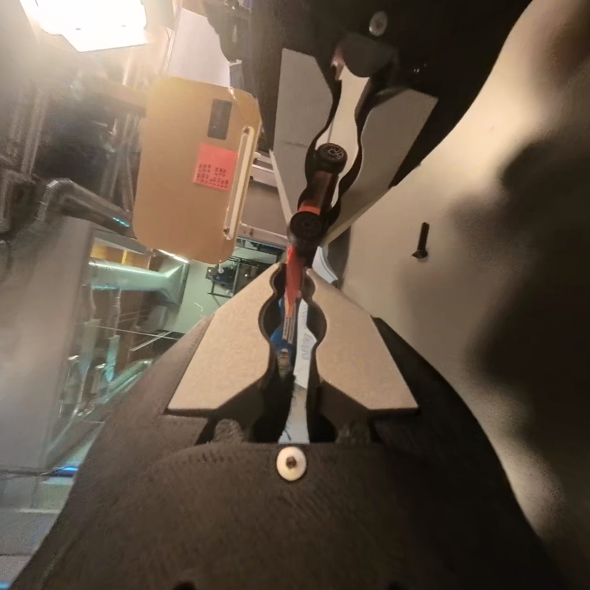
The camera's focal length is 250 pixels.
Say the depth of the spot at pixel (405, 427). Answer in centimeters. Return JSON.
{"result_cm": 6.1}

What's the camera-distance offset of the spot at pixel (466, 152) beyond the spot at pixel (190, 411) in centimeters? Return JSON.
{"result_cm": 8.0}

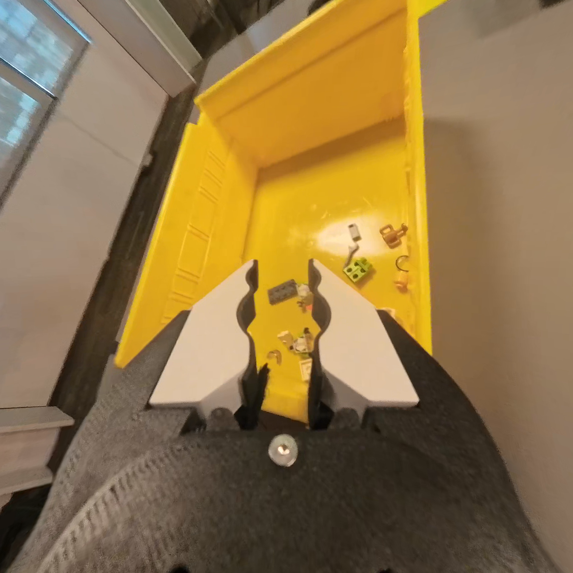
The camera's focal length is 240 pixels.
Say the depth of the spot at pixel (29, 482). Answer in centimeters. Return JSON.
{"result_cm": 156.6}

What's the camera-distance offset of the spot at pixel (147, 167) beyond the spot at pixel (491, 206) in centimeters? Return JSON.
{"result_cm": 235.3}

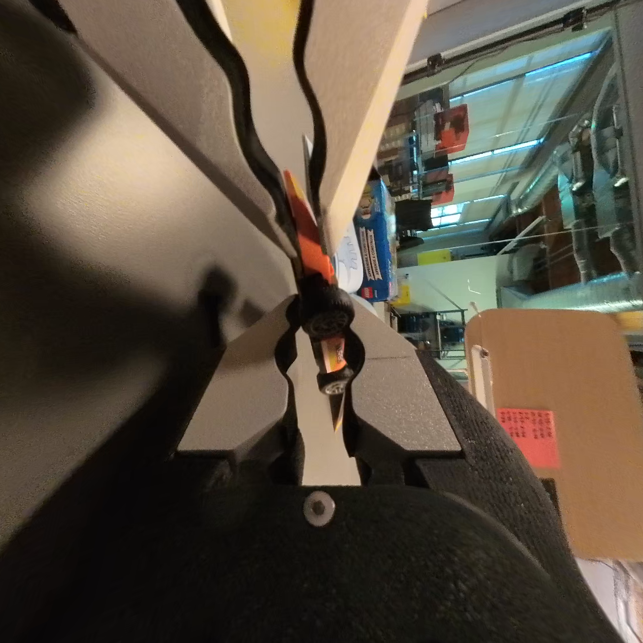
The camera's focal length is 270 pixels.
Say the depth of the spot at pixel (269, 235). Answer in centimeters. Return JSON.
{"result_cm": 8.4}

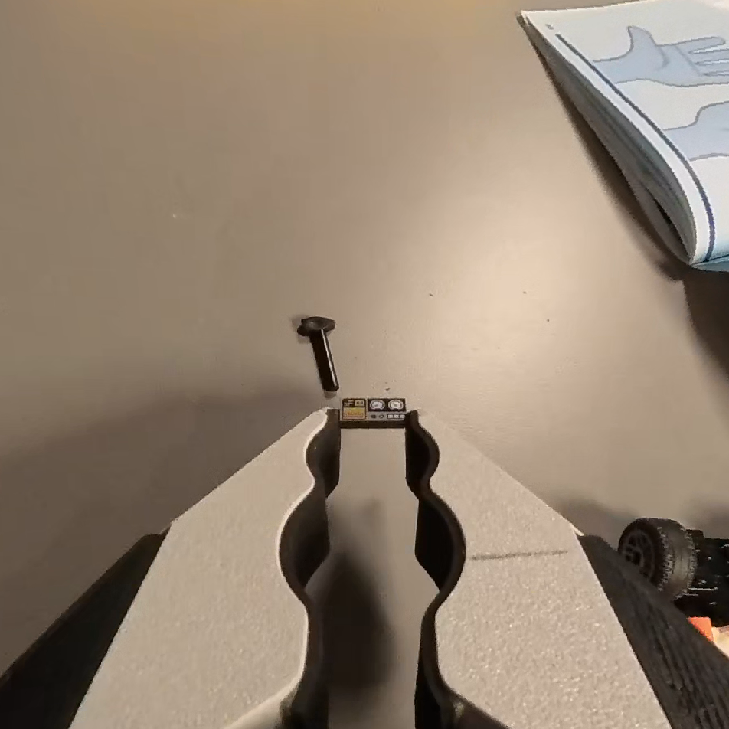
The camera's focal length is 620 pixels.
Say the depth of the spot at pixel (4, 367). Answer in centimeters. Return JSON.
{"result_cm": 16.7}

